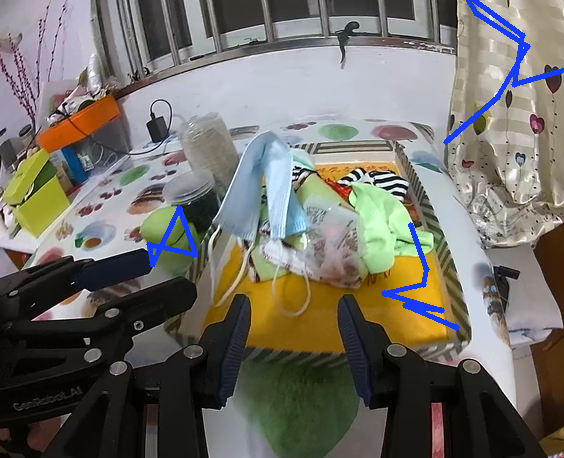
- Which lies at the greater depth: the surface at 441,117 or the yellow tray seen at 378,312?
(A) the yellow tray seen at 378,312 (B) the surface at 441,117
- B
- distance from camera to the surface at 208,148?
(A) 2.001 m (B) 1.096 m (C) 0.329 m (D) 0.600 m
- C
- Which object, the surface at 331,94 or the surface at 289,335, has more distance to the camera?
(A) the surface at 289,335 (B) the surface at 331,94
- B
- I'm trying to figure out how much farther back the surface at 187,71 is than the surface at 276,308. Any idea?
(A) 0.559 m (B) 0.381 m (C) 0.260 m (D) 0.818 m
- B
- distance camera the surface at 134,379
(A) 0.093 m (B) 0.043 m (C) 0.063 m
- C
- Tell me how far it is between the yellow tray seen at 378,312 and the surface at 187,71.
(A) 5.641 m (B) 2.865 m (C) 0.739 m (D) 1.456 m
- C
